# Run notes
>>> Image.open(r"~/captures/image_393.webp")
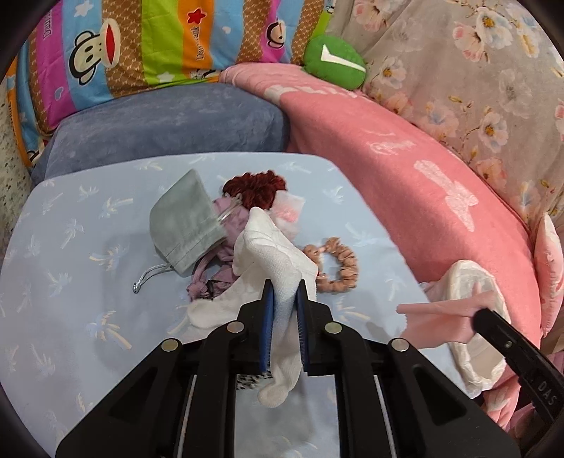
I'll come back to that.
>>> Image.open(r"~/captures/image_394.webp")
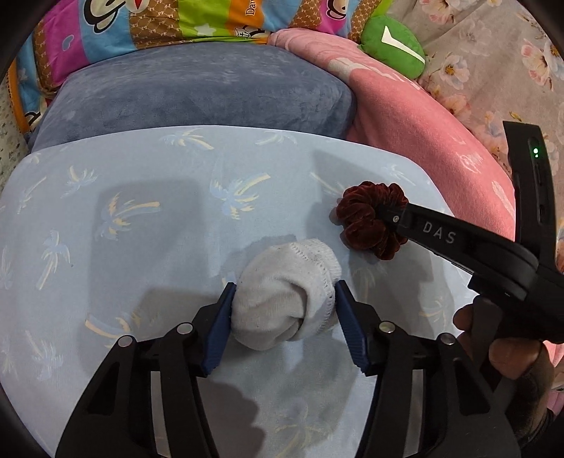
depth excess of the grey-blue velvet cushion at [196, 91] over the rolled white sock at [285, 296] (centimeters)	17.4
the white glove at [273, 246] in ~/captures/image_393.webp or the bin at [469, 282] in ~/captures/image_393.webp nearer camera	white glove
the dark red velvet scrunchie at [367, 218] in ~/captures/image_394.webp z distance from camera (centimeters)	15.7
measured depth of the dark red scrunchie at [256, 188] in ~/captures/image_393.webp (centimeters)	27.8
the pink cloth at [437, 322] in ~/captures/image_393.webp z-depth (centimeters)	13.5
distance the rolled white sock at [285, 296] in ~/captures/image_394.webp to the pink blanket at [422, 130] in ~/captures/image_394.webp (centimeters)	44.3
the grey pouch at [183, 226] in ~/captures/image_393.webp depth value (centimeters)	19.0
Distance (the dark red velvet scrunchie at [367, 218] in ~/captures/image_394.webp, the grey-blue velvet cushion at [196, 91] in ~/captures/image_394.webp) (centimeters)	31.1
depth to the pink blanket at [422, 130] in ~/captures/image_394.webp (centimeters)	34.6
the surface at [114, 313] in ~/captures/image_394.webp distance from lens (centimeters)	9.4
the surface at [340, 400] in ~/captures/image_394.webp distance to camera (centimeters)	10.3
